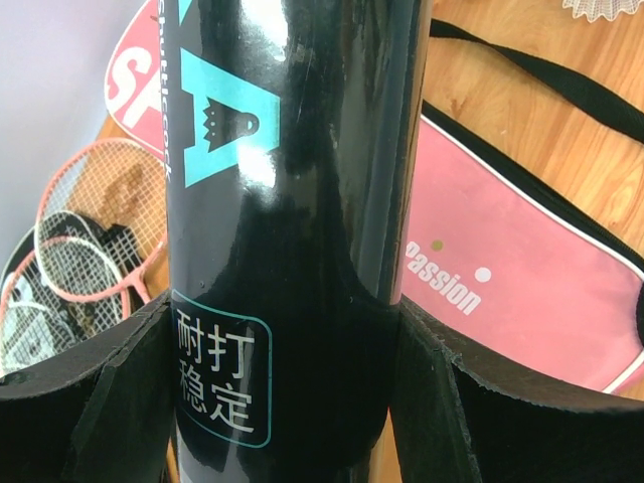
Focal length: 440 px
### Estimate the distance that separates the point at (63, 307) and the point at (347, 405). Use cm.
51.8

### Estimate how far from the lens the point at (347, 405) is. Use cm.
10.1

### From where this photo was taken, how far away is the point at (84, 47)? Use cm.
59.7

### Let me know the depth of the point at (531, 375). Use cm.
8.4

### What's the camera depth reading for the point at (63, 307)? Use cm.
50.5

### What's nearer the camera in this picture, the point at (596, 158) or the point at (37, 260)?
point at (596, 158)

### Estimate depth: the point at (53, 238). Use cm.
52.7

